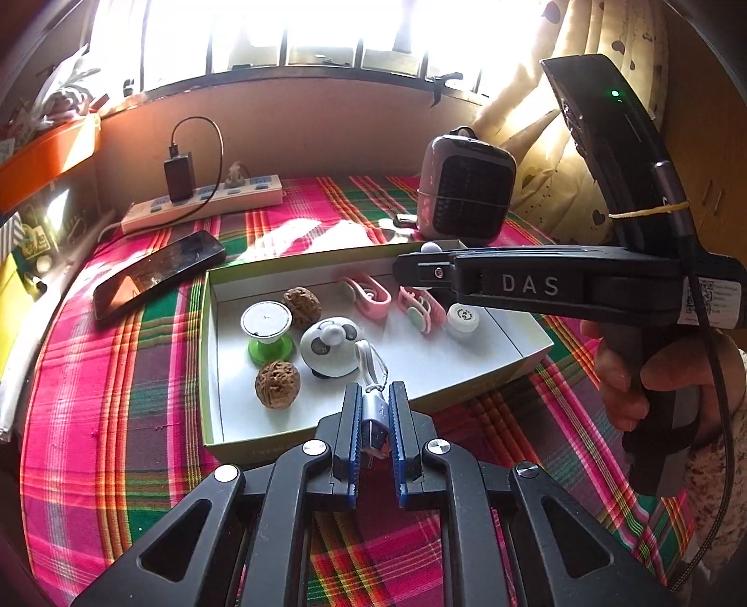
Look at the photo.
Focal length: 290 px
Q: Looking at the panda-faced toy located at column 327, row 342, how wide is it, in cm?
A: Something like 4.1cm.
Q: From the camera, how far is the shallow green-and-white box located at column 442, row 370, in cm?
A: The shallow green-and-white box located at column 442, row 370 sits about 20.7cm away.
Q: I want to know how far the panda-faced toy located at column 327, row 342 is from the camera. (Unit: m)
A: Close to 0.186m.
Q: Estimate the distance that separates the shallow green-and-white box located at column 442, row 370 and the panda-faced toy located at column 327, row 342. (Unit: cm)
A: My estimate is 8.6cm.
